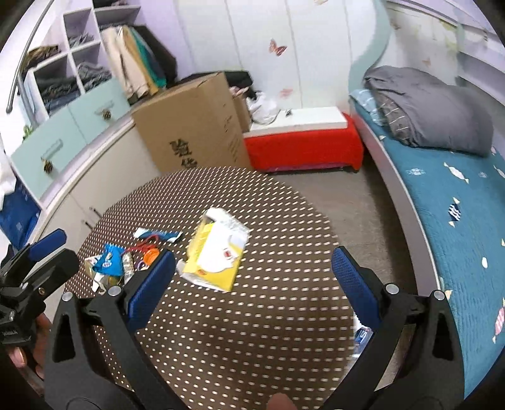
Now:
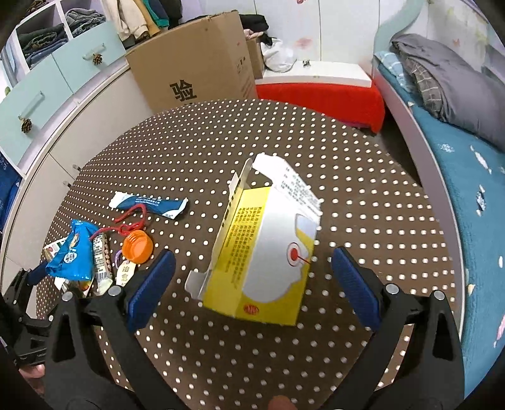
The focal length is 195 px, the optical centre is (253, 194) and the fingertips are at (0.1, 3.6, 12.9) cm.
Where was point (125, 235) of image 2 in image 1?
[144, 252]
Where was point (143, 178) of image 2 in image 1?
[155, 220]
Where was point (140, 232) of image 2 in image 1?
[154, 250]
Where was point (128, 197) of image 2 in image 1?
[146, 231]
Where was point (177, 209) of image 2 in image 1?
[175, 237]
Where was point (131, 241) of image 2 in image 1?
[149, 255]
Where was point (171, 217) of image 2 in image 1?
[172, 241]
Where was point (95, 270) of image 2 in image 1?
[123, 273]
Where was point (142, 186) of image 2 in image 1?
[154, 224]
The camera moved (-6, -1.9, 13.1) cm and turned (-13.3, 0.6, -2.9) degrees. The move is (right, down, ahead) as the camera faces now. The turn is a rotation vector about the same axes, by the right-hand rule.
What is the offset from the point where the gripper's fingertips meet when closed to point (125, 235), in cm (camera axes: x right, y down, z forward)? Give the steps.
Same point in image 1: (144, 252)
Lens distortion: too large to triangulate
Depth ≈ 15.3 cm
Right of the camera ≈ -12.2 cm
Down from the camera ≈ 3.9 cm
From the fingertips = (right, down, depth) − fingertips = (-12.2, 3.9, 15.3) − (0.1, 3.6, 12.9) = (-12.3, 0.3, 2.4) cm
Between the fingers? no
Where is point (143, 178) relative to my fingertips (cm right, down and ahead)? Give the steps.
Same point in image 1: (155, 220)
Lens distortion: too large to triangulate
Depth ≈ 20.4 cm
Right of the camera ≈ -13.0 cm
Down from the camera ≈ -1.9 cm
From the fingertips = (right, down, depth) − fingertips = (-13.0, -1.9, 20.4) − (0.1, 3.6, 12.9) = (-13.1, -5.5, 7.5) cm
Between the fingers? no
